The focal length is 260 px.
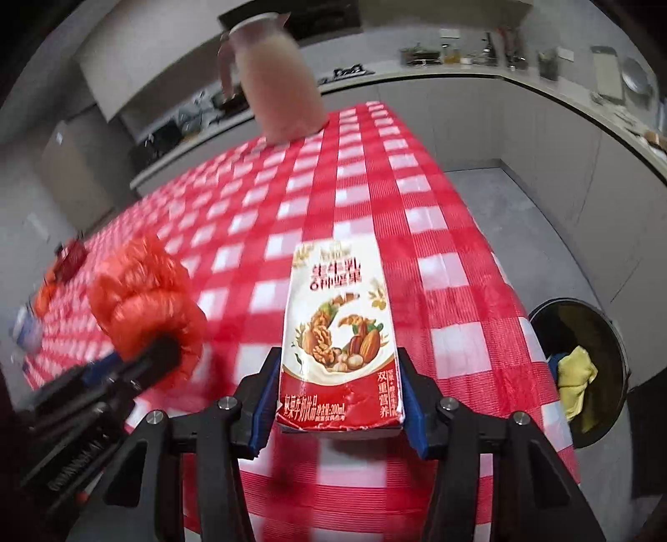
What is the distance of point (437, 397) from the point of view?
0.080 metres

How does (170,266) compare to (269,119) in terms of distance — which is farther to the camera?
(269,119)

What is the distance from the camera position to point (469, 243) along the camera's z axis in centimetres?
16.9

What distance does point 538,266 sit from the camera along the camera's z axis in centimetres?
102.9

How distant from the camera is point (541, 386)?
9.9 centimetres

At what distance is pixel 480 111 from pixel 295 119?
163.5 cm

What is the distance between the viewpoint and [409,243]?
18.4 cm

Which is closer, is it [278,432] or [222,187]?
[278,432]

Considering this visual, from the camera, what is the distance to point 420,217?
0.198 m

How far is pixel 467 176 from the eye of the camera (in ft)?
5.186

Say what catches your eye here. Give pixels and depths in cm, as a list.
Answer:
- carton (339, 325): 11.1 cm

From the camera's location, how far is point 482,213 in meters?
1.344

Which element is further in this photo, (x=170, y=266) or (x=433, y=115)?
(x=433, y=115)

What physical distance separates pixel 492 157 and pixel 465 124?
375 mm

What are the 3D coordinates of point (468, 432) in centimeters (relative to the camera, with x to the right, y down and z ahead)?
(3.9, 4.3, 6.0)

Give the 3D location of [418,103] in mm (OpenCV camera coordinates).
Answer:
(526, -1170, 1259)

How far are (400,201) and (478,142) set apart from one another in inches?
72.03

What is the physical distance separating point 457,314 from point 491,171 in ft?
6.625
